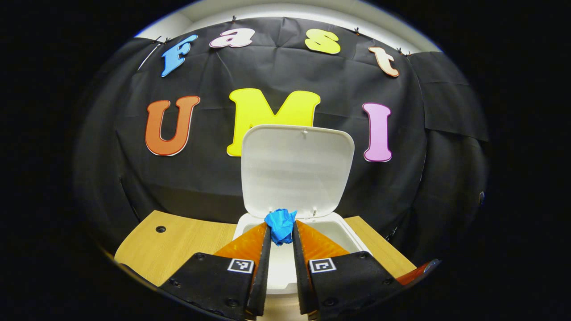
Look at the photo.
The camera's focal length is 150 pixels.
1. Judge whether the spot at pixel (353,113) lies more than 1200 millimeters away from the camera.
No.
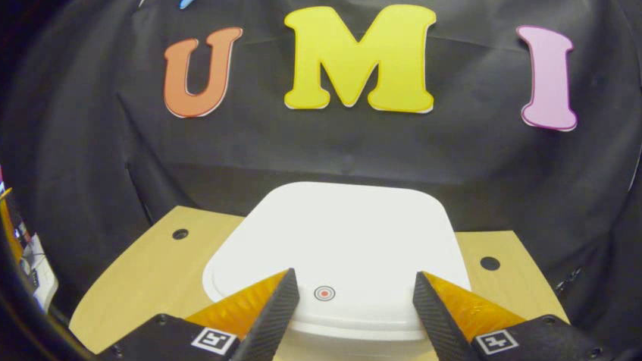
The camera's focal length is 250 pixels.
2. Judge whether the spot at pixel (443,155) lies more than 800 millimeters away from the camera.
No.
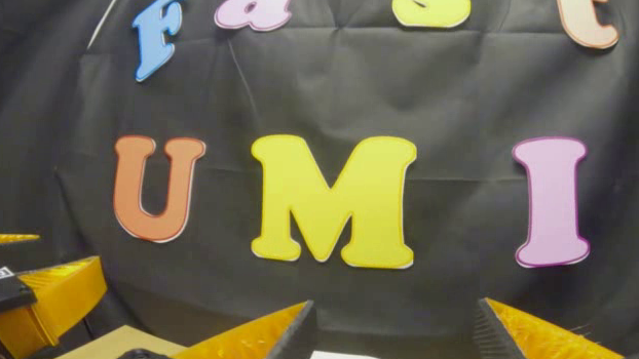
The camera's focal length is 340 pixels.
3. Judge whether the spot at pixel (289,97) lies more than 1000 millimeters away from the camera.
No.
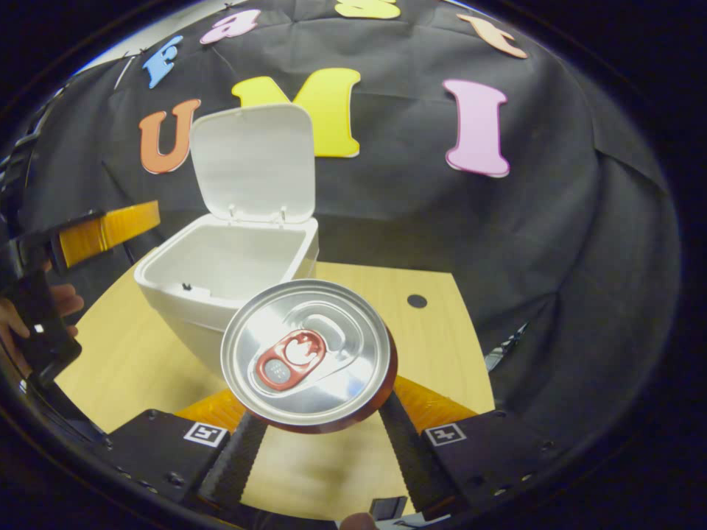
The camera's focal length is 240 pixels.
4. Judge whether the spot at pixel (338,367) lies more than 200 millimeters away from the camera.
No.
